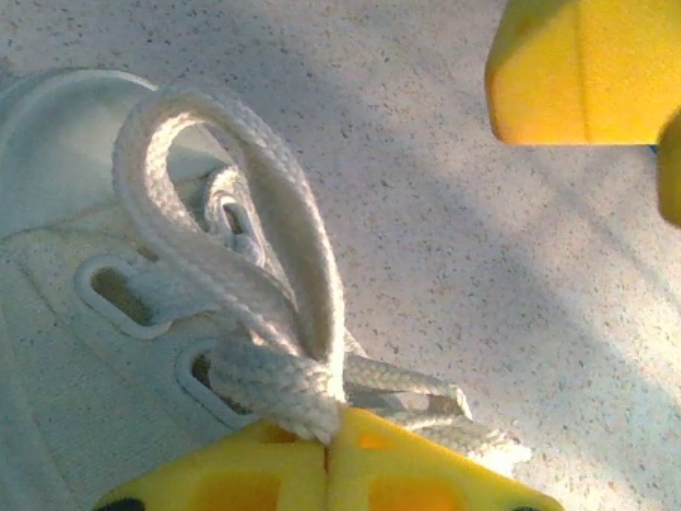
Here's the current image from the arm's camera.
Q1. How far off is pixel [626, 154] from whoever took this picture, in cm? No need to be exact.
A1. 52 centimeters

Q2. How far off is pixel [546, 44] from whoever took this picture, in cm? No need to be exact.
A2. 11 centimeters

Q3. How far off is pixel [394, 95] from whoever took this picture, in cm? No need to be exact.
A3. 34 centimeters

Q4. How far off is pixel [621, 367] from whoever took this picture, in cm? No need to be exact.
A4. 34 centimeters

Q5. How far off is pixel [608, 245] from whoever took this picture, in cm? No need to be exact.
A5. 41 centimeters

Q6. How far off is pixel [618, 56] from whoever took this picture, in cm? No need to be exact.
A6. 11 centimeters

